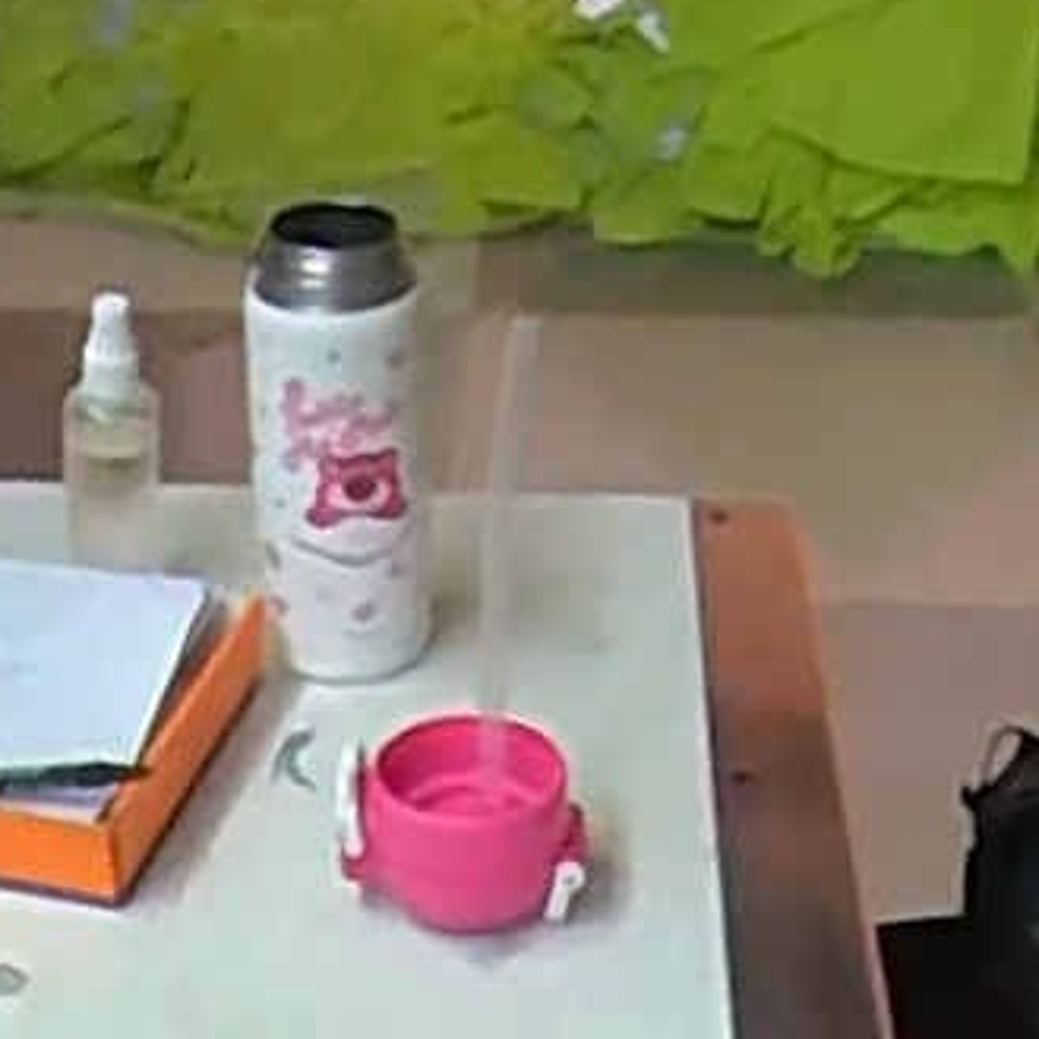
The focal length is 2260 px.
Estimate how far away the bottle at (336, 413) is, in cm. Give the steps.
Opposite edges: (326, 202), (345, 683)
Actual size ~ 19.3 cm
Size in the image = sqrt((345 - 326)**2 + (683 - 202)**2) = 481 px
Depth = focal length * actual size / size in the image = 2260 * 19.3 / 481 = 90.7 cm
